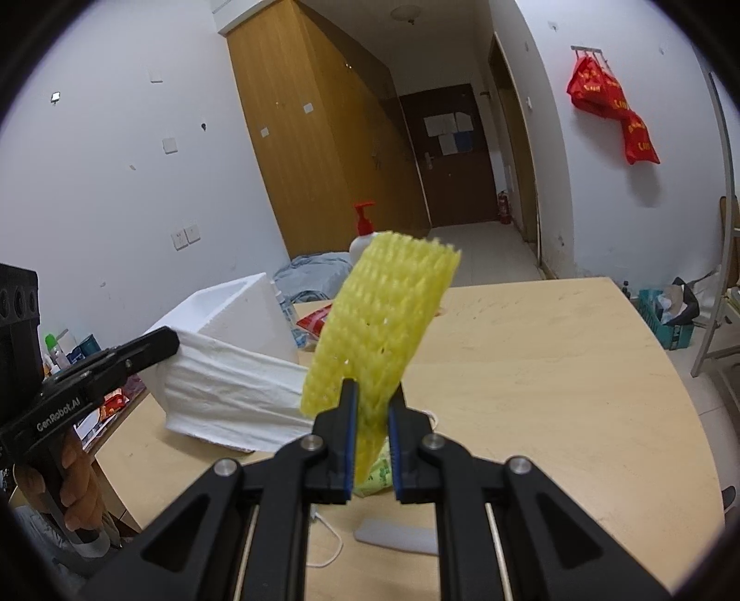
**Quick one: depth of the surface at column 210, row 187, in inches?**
51.3 in.

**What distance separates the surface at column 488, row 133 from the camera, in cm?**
301.3 cm.

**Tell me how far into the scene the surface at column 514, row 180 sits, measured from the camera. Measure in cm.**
The depth is 255.9 cm.

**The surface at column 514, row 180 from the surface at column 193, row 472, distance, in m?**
Roughly 3.363 m.

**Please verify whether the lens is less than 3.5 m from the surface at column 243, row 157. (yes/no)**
yes

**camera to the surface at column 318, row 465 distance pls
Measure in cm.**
About 7.2 cm.

